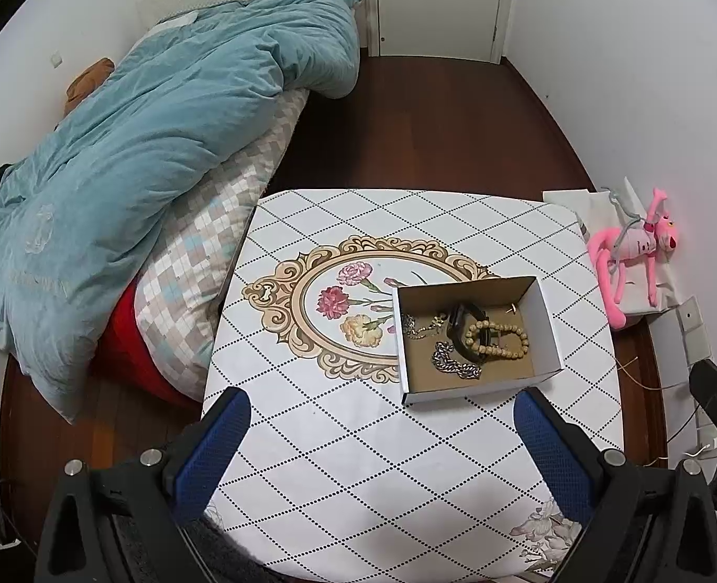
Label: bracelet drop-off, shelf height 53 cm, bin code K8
How far does the camera sit from the open cardboard box near column 548, row 327? -> Approximately 31.6 cm
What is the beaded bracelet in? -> The beaded bracelet is in an open cardboard box.
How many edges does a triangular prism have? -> A triangular prism has nine edges.
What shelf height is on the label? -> The label gives a shelf height of 53 cm.
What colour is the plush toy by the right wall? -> The plush toy is pink.
If you measured from the camera, would the blue duvet near column 131, row 160 or the pink plush toy near column 639, row 249 be closer? -> The blue duvet
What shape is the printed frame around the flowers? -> Oval with ornate edges
